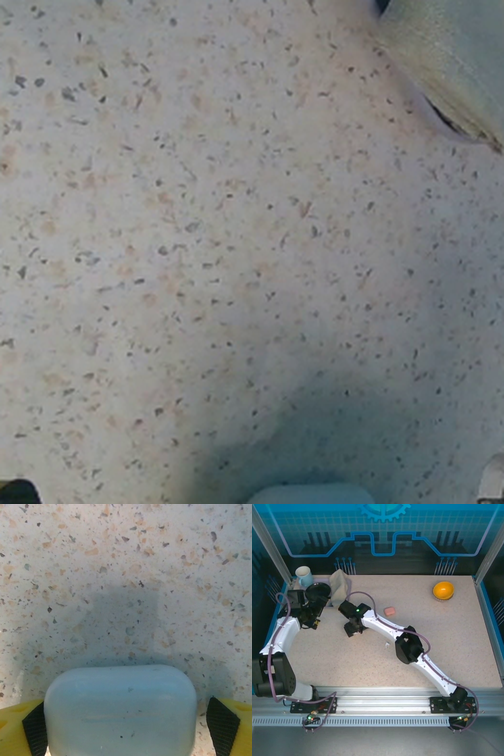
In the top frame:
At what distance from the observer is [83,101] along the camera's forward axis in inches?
8.51

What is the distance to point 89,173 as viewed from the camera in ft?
0.727

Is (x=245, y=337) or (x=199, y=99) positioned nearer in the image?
(x=199, y=99)

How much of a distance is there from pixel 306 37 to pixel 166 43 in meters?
0.049

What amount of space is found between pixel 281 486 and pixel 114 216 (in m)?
0.120

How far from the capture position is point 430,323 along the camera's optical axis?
30.6 centimetres

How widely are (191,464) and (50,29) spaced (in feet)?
0.470

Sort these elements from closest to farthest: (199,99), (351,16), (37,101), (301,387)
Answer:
1. (37,101)
2. (199,99)
3. (351,16)
4. (301,387)

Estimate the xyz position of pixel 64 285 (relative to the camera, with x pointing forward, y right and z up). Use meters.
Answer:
(0.225, -0.052, -0.009)

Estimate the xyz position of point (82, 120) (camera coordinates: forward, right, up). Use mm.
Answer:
(217, -45, 36)

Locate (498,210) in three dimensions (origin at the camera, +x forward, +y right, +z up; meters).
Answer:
(0.313, 0.107, 0.018)

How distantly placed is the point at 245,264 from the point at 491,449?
0.173m

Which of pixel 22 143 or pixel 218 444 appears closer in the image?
pixel 22 143

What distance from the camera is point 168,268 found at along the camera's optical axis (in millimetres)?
240

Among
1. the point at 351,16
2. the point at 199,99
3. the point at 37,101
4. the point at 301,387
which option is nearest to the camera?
the point at 37,101

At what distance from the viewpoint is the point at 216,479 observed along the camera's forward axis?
0.267 meters

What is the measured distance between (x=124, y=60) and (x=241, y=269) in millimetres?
76

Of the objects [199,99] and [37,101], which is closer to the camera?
[37,101]

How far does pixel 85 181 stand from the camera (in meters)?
0.221

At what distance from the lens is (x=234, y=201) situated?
24.6 centimetres

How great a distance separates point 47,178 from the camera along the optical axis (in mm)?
216

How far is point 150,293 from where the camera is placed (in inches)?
9.41

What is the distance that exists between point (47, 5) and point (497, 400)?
0.832ft
